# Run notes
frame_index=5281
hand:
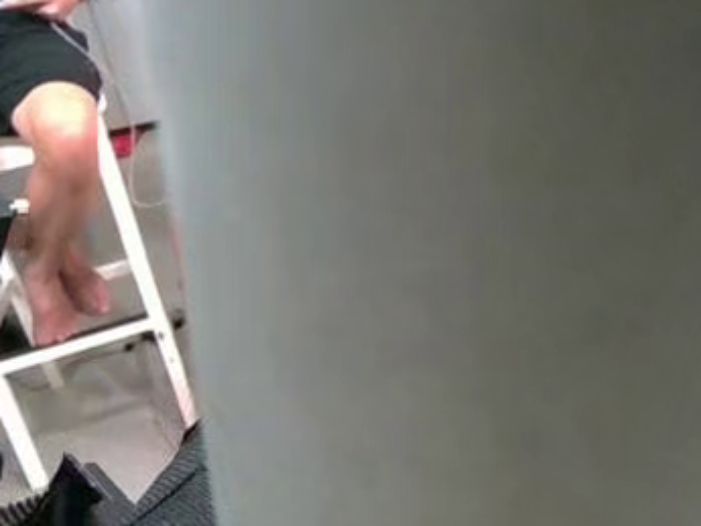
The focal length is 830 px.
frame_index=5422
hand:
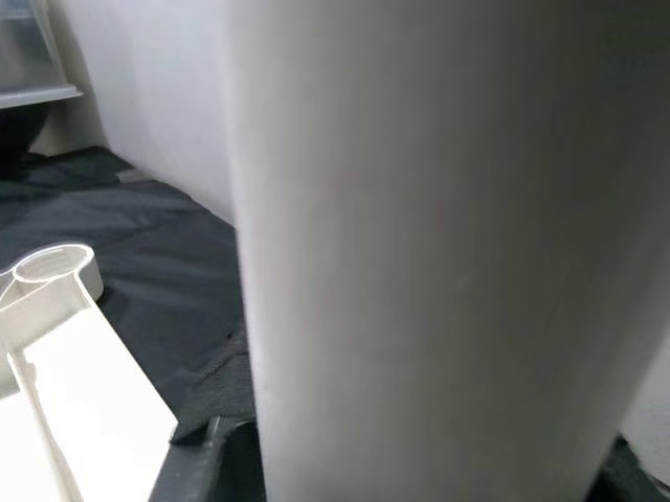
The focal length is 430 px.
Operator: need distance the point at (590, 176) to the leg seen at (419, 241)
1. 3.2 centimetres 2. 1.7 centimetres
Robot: 2
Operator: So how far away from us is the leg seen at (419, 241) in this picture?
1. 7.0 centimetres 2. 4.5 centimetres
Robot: 2
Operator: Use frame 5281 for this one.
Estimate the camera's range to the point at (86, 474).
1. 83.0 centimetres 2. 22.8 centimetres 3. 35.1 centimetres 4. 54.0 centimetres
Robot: 2
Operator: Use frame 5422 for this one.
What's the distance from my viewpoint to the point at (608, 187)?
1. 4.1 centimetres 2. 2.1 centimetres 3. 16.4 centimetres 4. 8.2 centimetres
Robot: 1
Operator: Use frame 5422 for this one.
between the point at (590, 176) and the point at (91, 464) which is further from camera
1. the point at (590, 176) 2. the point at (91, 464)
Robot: 2
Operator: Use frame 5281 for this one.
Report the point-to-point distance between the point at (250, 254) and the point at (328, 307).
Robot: 0.6 centimetres
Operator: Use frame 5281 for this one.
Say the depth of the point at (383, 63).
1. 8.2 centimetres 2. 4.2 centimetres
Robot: 2
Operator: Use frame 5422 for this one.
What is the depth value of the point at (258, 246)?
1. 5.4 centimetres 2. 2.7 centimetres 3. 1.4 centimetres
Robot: 1
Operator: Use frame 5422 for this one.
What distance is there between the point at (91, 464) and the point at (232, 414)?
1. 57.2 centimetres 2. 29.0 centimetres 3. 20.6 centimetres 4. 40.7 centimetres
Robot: 3
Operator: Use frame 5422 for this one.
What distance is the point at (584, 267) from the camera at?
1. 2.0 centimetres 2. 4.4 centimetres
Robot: 2
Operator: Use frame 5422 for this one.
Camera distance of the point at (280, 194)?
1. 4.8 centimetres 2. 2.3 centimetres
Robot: 1
